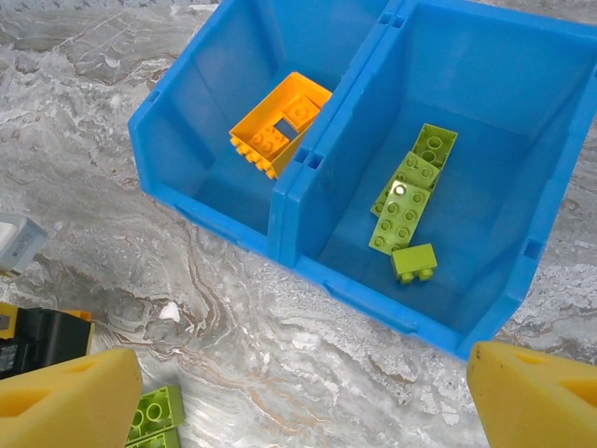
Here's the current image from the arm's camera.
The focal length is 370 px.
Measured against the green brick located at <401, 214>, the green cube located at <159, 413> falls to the left in the image.
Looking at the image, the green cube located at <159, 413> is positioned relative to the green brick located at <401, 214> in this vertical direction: down.
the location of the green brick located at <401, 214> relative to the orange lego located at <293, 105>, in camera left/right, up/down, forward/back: 9.4 centimeters to the right, 12.1 centimeters down and 8.5 centimeters back
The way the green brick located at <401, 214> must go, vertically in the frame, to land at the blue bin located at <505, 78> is up.
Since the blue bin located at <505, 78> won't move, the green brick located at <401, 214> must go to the right in the image to meet it.
